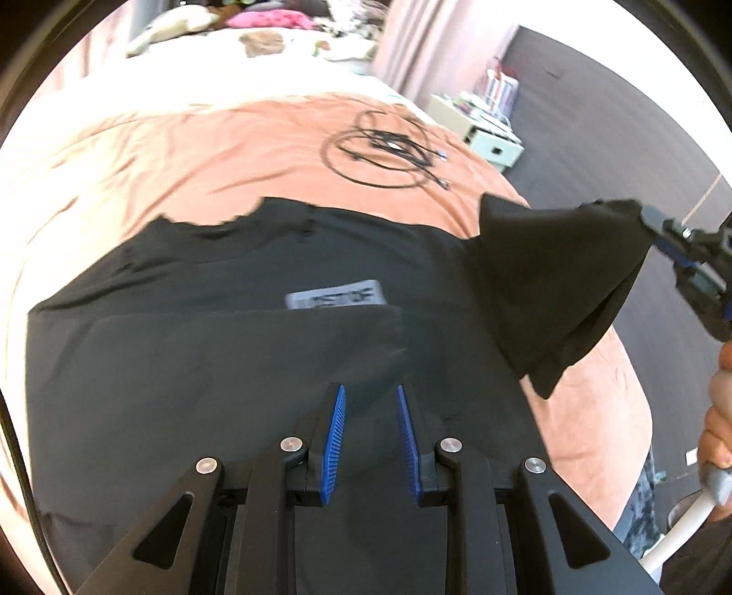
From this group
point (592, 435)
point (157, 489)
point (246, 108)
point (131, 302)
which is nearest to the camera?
point (157, 489)

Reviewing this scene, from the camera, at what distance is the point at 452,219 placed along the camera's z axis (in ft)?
1.430

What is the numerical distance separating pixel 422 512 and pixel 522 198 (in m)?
0.697

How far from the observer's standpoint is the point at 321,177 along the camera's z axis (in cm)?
40.3

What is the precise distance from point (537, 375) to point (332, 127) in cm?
57.2

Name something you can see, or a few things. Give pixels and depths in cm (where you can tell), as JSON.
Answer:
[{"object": "orange bedspread", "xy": [192, 152], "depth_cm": 35.8}, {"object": "black garment", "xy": [220, 348], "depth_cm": 23.0}, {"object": "sleeve", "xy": [548, 283]}, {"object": "grey label", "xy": [339, 294], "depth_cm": 29.8}]

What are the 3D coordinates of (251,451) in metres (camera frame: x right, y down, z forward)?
(-0.090, 0.104, 0.187)

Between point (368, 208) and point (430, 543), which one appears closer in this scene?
point (430, 543)

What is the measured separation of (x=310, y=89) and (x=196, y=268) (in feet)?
1.813

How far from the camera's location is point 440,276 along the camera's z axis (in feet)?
1.150

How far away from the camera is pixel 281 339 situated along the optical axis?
25.1 cm

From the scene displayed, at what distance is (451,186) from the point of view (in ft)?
1.612

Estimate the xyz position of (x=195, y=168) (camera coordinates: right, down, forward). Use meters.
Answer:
(-0.276, -0.236, 0.342)

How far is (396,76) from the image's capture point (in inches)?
37.65

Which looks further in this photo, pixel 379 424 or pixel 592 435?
pixel 592 435

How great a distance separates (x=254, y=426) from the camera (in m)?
0.200

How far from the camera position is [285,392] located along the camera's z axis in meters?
0.225

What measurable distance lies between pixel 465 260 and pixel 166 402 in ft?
1.293
